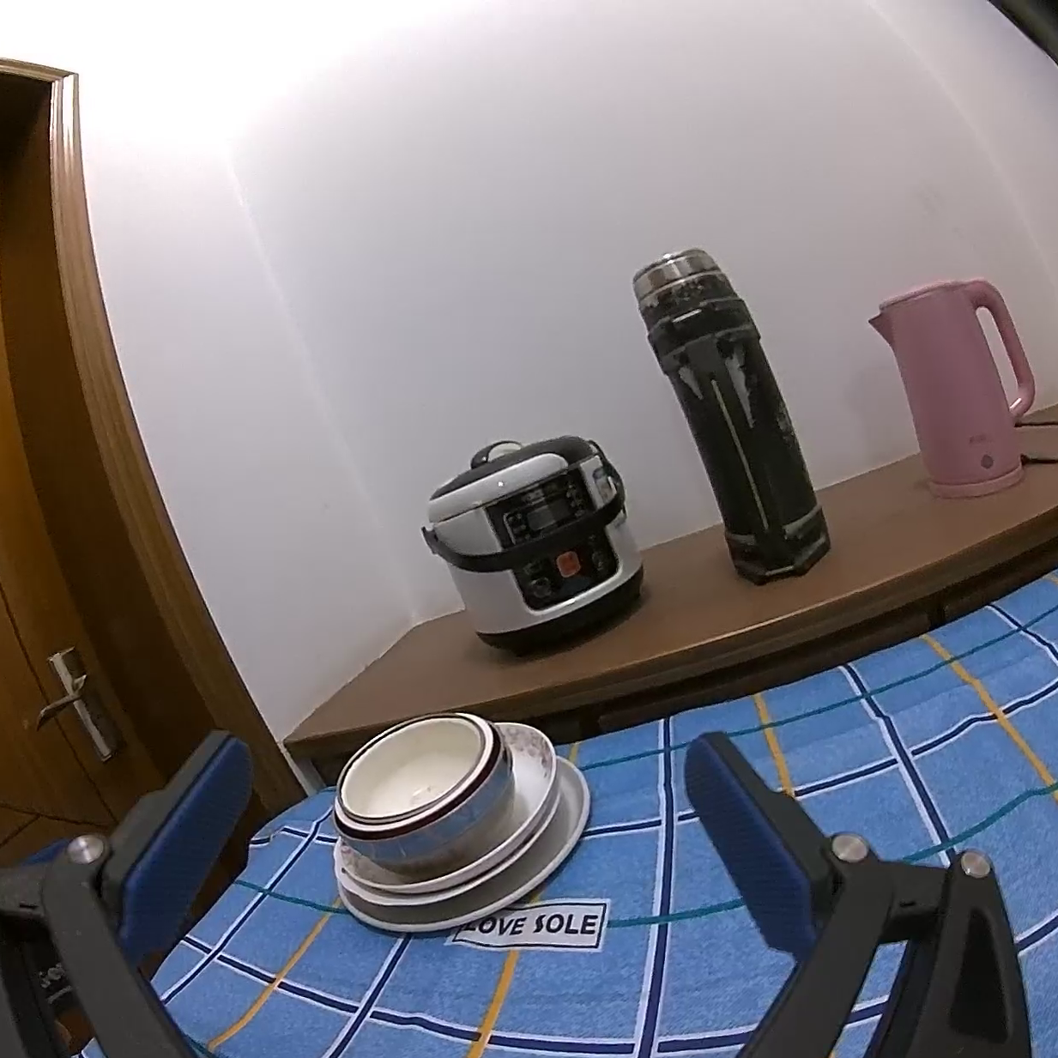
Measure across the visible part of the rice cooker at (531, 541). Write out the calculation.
Physical size ≈ 20.4 cm
Opposite edges: (455, 583), (623, 491)
Size in pixels = √((623 - 455)² + (583 - 491)²) = 192 px
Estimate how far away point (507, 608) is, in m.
0.536
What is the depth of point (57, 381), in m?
0.482
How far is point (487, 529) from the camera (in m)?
0.515
